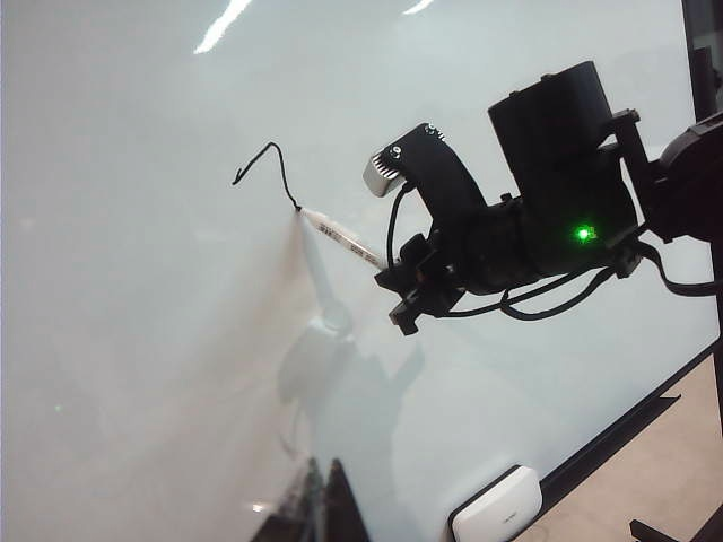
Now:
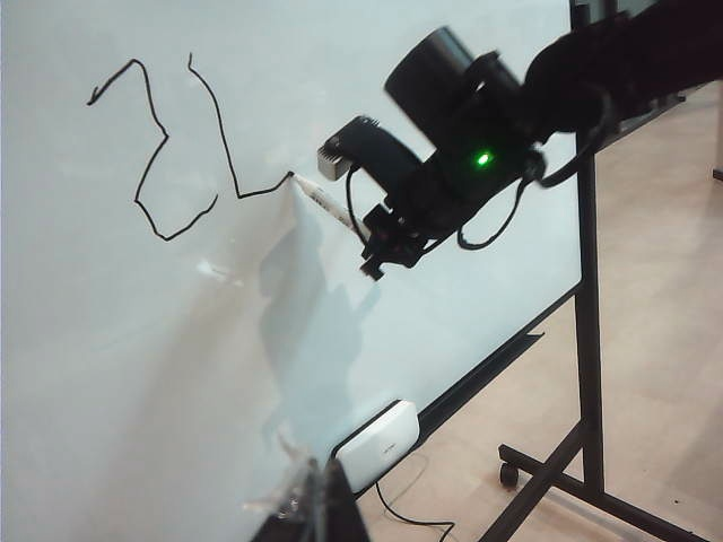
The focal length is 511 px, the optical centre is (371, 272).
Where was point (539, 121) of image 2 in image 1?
moved
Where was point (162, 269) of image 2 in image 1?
[290, 328]
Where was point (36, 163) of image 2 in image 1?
[192, 238]
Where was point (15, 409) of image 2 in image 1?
[165, 457]
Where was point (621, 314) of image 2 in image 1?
out of view
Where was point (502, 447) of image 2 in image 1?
[633, 523]
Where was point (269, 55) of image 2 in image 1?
[385, 130]
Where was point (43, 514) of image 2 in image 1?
out of view
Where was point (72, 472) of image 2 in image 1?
[209, 520]
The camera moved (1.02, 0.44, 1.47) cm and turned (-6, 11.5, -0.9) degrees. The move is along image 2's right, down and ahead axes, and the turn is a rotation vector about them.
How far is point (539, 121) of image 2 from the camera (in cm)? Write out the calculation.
Match in image 1: it moved, so can't triangulate
Estimated depth ≈ 32.8 cm
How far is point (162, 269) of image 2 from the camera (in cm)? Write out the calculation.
Match in image 1: (290, 328)
Lens distortion: small
Without the rotation = (290, 328) rotated by (6, -11.5, 0.9) degrees = (180, 273)
Parallax in x = 180 − 162 = 18 px
Pixels from centre = 180 − 371 = -191 px
Depth = (focal length × move right − pixels from centre × move ahead) / parallax = (511 × 1.02 − (-191) × 1.47) / 18 = (521.22 − (-280.77)) / 18 = 801.99 / 18 = 44.6 cm
